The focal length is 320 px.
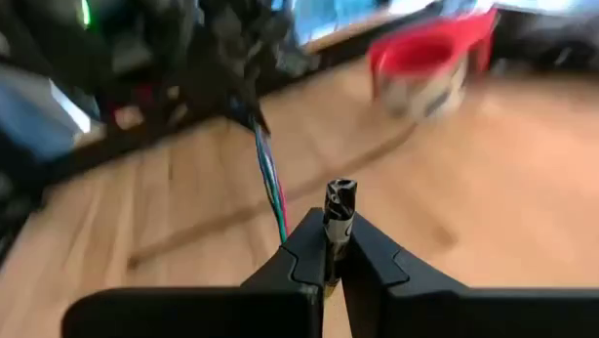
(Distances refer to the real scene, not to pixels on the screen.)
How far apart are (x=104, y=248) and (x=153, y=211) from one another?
5.8cm

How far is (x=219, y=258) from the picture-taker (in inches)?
10.64

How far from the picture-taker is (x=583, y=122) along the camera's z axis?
27.3 cm

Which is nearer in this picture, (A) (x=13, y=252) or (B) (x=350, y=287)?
(B) (x=350, y=287)

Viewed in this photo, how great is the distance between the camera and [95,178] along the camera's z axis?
445mm

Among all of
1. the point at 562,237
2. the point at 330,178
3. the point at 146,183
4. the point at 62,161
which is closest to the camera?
the point at 562,237

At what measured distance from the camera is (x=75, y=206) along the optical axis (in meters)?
0.401

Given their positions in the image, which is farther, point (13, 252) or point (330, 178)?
point (13, 252)

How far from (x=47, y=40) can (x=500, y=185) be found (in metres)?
0.327

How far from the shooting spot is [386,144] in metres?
0.325

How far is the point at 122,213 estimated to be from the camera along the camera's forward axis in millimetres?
361

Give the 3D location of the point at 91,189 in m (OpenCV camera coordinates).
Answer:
(-0.279, 0.027, 0.424)

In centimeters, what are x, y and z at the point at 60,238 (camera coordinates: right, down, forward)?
(-27.0, 7.9, 35.8)

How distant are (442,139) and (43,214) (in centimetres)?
48.9

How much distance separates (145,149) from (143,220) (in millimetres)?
163

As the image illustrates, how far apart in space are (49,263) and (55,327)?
0.096m

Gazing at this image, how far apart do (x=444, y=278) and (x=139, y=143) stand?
0.514 m

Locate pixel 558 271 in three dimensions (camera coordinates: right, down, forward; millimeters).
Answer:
(156, 61, 187)

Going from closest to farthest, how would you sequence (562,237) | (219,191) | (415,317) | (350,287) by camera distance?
(415,317), (350,287), (562,237), (219,191)

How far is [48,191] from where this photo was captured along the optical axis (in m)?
0.453

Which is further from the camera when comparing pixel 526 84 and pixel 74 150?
pixel 74 150

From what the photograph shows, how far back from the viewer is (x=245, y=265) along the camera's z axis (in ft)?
0.843

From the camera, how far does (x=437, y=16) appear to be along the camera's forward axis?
0.521 metres
